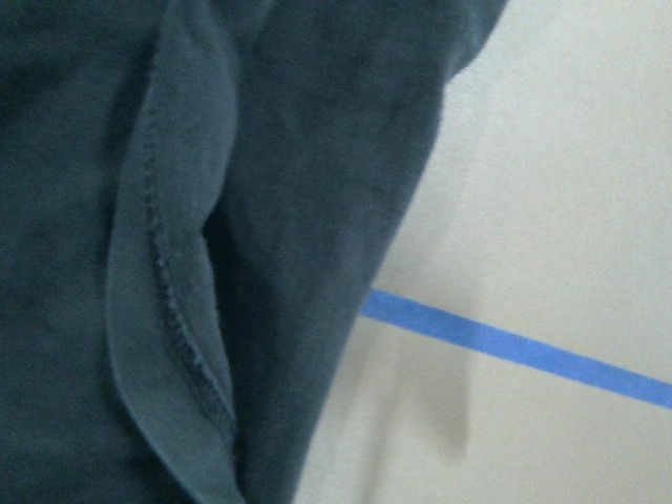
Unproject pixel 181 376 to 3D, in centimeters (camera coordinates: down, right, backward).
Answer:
(3.3, -4.1, -12.7)

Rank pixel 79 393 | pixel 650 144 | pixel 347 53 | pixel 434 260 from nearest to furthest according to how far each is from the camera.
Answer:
pixel 79 393, pixel 347 53, pixel 434 260, pixel 650 144

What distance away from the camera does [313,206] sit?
0.138m

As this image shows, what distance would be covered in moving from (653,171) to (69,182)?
213 millimetres

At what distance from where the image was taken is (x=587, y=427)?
7.42 inches

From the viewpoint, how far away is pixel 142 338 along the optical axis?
0.401 ft

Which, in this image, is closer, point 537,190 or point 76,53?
point 76,53

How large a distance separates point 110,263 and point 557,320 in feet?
0.511

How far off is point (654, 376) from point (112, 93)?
222mm

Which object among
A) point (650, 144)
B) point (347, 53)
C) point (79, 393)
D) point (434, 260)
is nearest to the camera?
point (79, 393)

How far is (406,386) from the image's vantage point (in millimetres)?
166

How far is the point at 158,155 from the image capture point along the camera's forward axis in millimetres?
121

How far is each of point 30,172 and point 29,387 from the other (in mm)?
52

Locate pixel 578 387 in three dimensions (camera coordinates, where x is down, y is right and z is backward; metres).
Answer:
(0.053, 0.093, -0.187)

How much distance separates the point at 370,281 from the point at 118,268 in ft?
0.228

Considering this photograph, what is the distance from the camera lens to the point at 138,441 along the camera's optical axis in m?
0.128

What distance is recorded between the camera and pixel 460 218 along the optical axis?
0.172m

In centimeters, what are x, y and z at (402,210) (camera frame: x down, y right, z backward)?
(-1.2, 2.0, -14.5)

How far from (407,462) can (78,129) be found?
0.469 ft

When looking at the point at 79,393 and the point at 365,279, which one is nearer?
the point at 79,393

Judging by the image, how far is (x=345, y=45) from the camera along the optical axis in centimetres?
14.2

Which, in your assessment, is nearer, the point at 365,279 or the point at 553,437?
the point at 365,279

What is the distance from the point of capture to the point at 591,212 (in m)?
0.190
